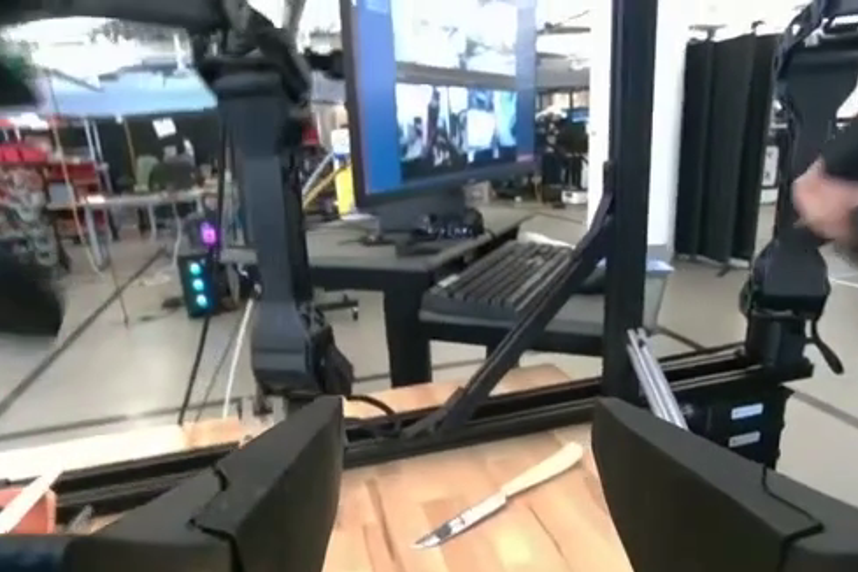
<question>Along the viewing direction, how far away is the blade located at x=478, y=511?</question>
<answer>51.9 centimeters.</answer>
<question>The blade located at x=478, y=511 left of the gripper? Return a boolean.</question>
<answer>False</answer>
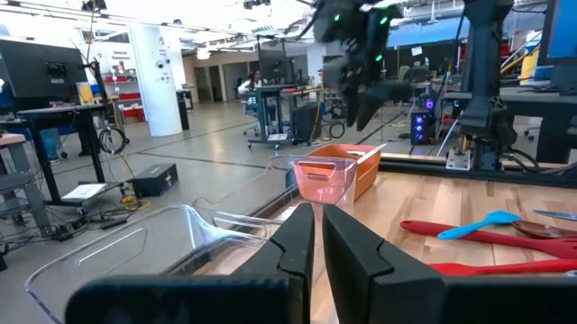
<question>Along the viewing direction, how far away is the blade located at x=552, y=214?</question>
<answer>37.1 centimeters.</answer>
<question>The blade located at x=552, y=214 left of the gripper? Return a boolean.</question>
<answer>False</answer>
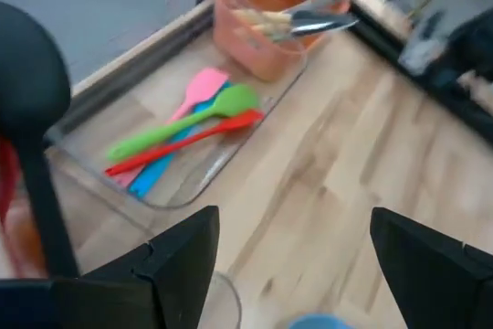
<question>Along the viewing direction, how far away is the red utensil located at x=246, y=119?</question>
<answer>39.3 centimeters.</answer>
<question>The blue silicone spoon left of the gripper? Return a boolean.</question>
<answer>True</answer>
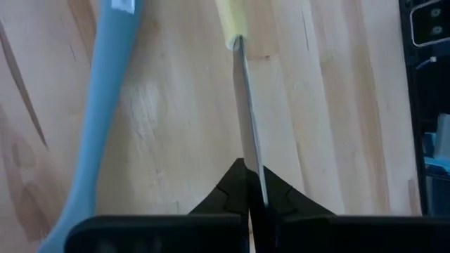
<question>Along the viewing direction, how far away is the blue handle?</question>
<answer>12.8 centimeters.</answer>
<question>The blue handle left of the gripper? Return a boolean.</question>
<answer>True</answer>
